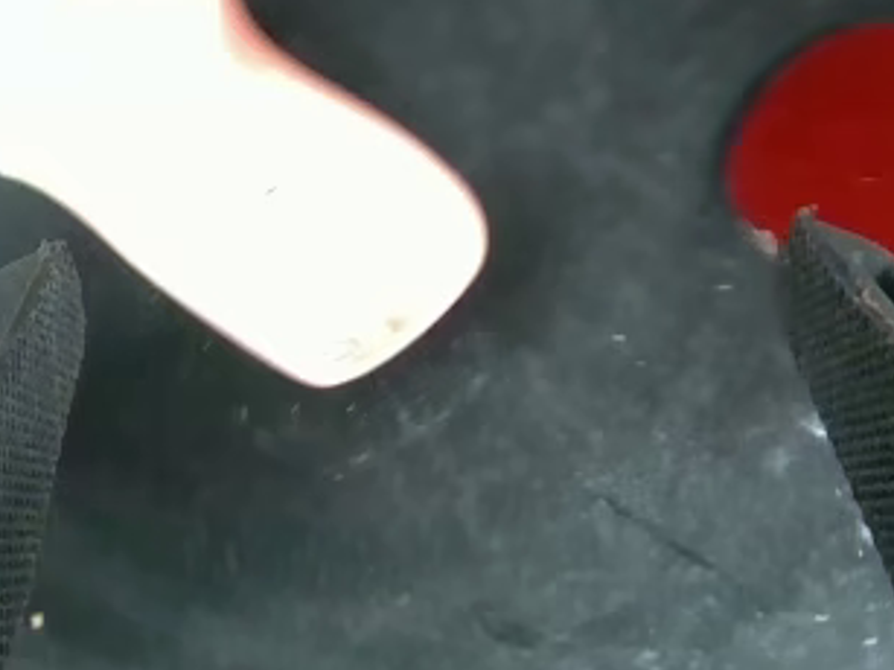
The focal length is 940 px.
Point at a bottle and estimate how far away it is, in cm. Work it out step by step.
Position in the image: (275, 205)
Edges: (88, 227), (260, 36)
Apparent size = sqrt((260 - 88)^2 + (227 - 36)^2) = 257 px
Actual size ≈ 4.6 cm
Depth = focal length * actual size / apparent size = 940 * 4.6 / 257 = 16.8 cm
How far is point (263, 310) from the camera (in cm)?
18.2
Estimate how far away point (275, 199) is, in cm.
16.8
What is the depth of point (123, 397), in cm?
23.3
